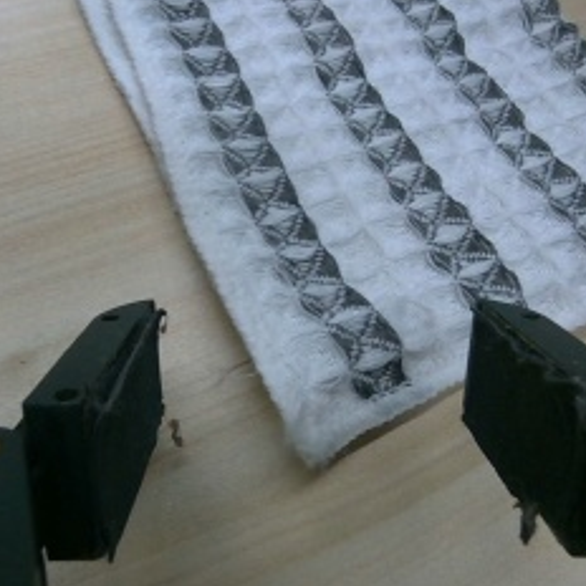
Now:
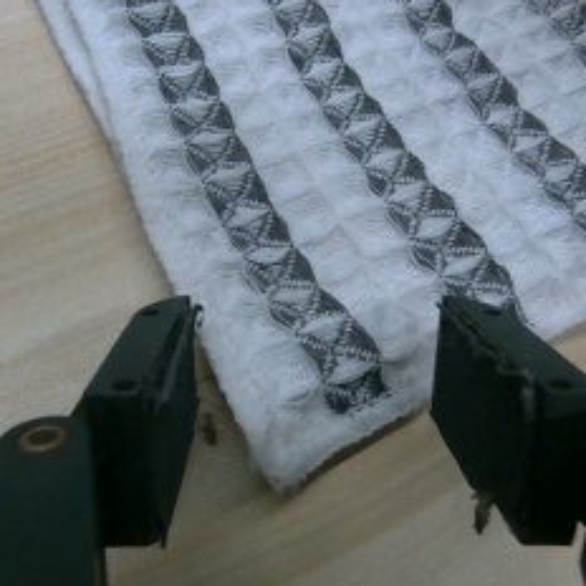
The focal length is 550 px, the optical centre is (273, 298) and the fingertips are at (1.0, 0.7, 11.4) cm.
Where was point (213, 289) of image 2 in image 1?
[249, 280]
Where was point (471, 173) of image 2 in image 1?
[482, 186]
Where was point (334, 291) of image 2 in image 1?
[359, 287]
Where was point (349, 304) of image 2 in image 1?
[373, 299]
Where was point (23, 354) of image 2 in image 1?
[67, 335]
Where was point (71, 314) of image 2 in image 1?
[113, 300]
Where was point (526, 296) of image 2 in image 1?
[532, 300]
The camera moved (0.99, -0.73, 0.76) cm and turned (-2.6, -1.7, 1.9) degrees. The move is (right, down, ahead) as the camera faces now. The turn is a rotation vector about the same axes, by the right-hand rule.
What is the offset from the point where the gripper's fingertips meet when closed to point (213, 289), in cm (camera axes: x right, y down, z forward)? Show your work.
Match in image 1: (249, 280)
Lens distortion: small
Corrected for the turn = (249, 280) rotated by (2.6, 1.7, -1.9) degrees = (264, 256)
Disparity in x = 264 - 213 = 51 px
Pixels from centre = 264 - 273 = -9 px
Depth = (focal length * move right - pixels from centre * move ahead) / disparity = (550 * 0.99 - (-9) * 0.76) / 51 = (544.5 - (-6.84)) / 51 = 551.34 / 51 = 10.8 cm
Right of the camera = (x - centre x) * depth / focal length = (213 - 273) * 10.8 / 550 = -1.2 cm
Down from the camera = (y - centre y) * depth / focal length = (289 - 298) * 10.8 / 550 = -0.2 cm
Offset = (right, down, depth) - fingertips = (-1.2, -0.2, 10.8) - (1.0, 0.7, 11.4) = (-2.2, -0.9, -0.6) cm
Between the fingers? maybe
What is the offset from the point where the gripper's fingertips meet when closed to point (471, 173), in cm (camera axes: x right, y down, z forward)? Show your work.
Match in image 1: (482, 186)
Lens distortion: small
Corrected for the turn = (482, 186) rotated by (2.6, 1.7, -1.9) degrees = (499, 151)
Disparity in x = 499 - 471 = 28 px
Pixels from centre = 499 - 273 = 226 px
Depth = (focal length * move right - pixels from centre * move ahead) / disparity = (550 * 0.99 - 226 * 0.76) / 28 = (544.5 - 171.76) / 28 = 372.74 / 28 = 13.3 cm
Right of the camera = (x - centre x) * depth / focal length = (471 - 273) * 13.3 / 550 = 4.8 cm
Down from the camera = (y - centre y) * depth / focal length = (173 - 298) * 13.3 / 550 = -3.0 cm
Offset = (right, down, depth) - fingertips = (4.8, -3.0, 13.3) - (1.0, 0.7, 11.4) = (3.8, -3.7, 1.9) cm
Between the fingers? no
